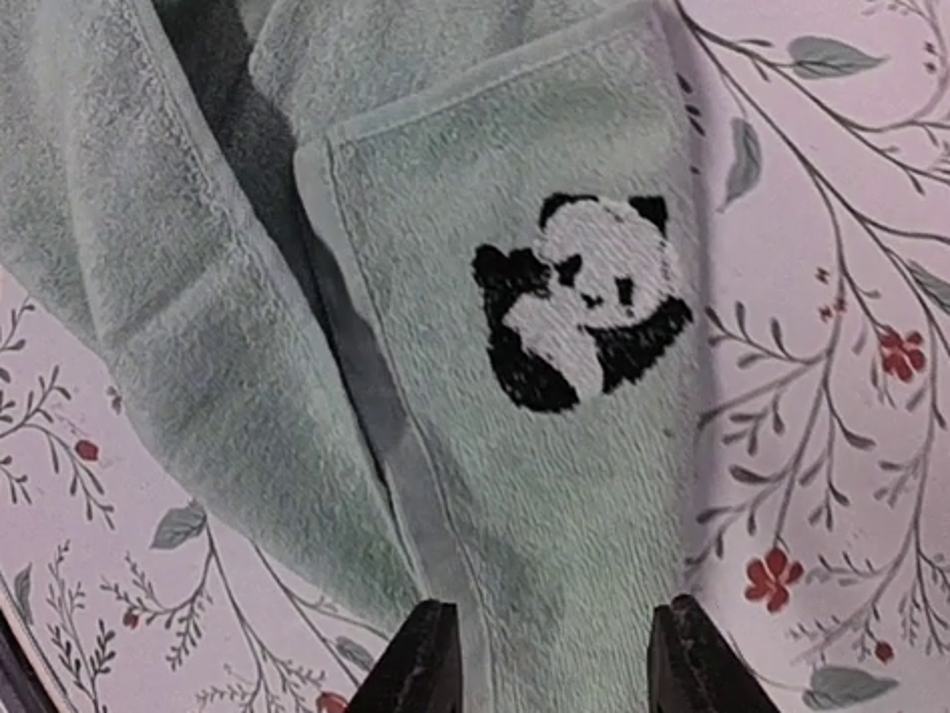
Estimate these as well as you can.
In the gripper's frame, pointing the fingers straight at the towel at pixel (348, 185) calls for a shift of 5.7 cm to the left and 3.1 cm up.
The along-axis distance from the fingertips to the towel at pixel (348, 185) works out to 11.9 cm.
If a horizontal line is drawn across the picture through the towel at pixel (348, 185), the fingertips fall below it.
